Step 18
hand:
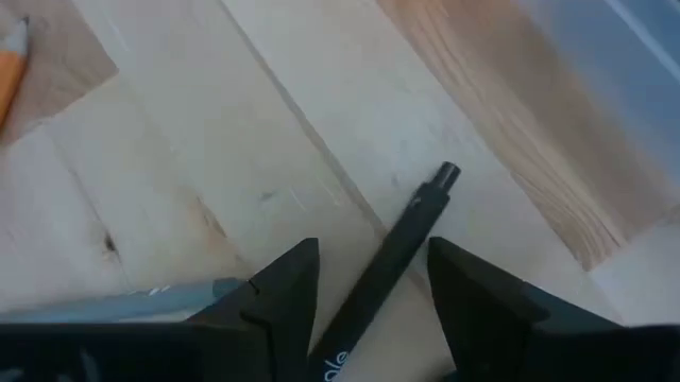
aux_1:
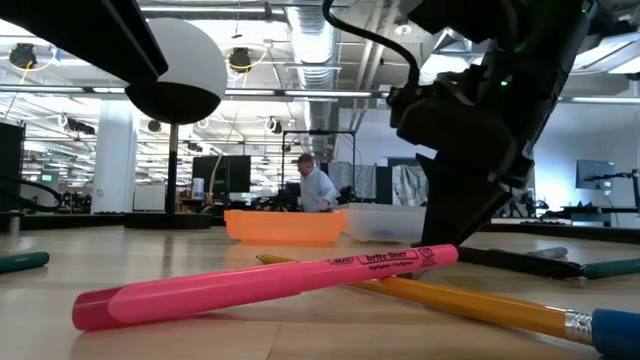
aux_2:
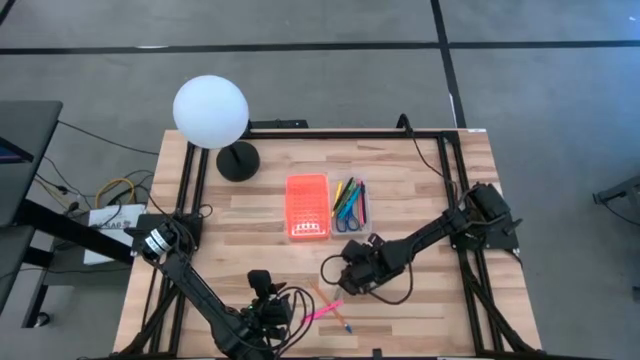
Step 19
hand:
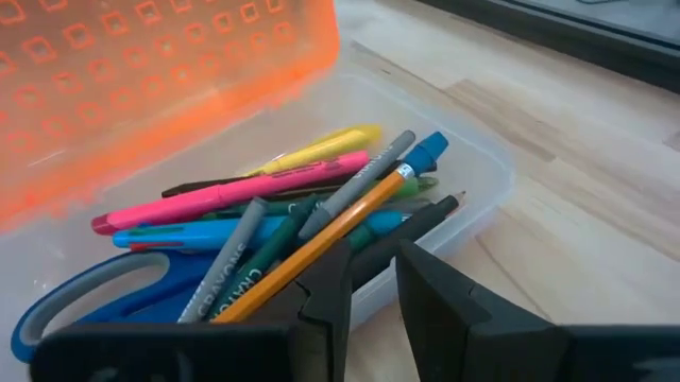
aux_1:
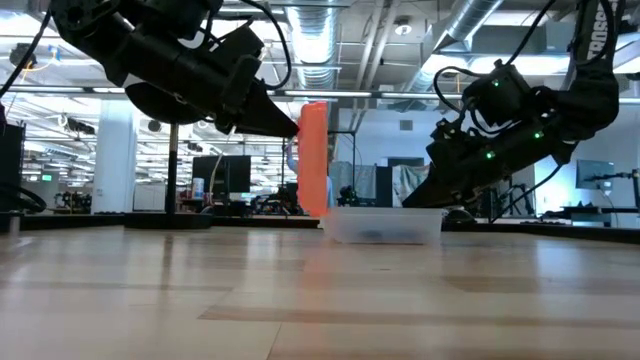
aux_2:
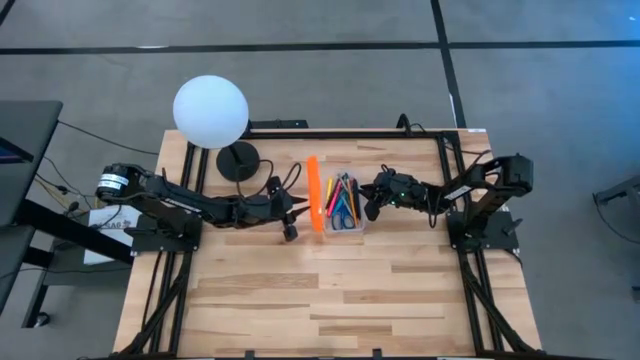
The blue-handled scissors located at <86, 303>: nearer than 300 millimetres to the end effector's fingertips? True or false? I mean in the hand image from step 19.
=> True.
